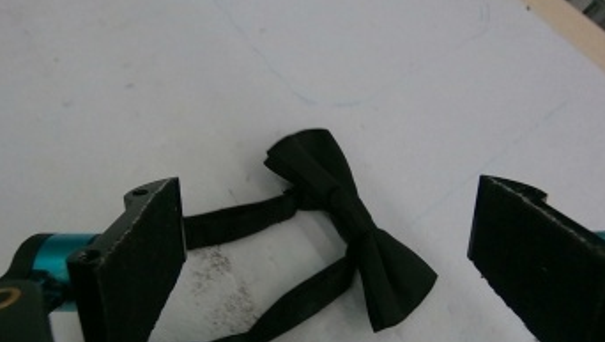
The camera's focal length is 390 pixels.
(1) Need depth of the spot at pixel [48, 186] from the camera. Use m. A rough figure will do. Tell me briefly.
Solution: Roughly 0.18 m.
(2) Tell me the distance from the viewpoint to the white table near [43, 78]. Use m. A rough figure will do. Tell me briefly.
Solution: 0.20 m, roughly.
(3) Depth reading at the spot at pixel [572, 108], in m? A rough figure will do. Tell me briefly.
Solution: It's 0.26 m away.
(4) How far does the white table near [43, 78] sit from the spot at pixel [572, 108], in m? A rough figure will do. Tell me briefly.
Solution: I'd say 0.32 m.
